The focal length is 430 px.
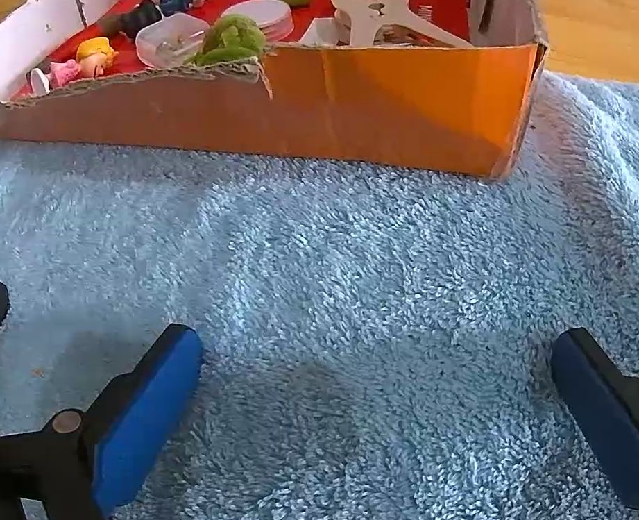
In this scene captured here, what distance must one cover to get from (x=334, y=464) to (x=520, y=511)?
0.131ft

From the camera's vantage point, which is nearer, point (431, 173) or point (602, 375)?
point (602, 375)

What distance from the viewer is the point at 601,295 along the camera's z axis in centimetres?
9.3

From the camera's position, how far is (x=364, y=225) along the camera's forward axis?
11.1 centimetres

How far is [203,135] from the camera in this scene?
12.4 cm

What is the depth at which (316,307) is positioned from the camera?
0.328ft

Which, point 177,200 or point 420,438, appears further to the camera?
point 177,200

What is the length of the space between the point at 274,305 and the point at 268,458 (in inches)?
1.41

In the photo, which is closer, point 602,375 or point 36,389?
point 602,375

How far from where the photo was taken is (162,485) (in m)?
0.080

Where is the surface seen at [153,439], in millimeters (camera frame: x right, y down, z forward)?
(-33, 35, 74)

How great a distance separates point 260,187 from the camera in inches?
4.77

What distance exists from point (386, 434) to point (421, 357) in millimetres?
19

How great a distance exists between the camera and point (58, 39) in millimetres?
183

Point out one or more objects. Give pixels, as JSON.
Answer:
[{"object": "torn orange cardboard box", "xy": [399, 107]}, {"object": "flat pale wooden cut-out", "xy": [371, 10]}]

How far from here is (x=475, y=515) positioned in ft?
0.234

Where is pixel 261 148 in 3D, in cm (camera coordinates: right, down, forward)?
(-1.8, -3.3, 12.5)
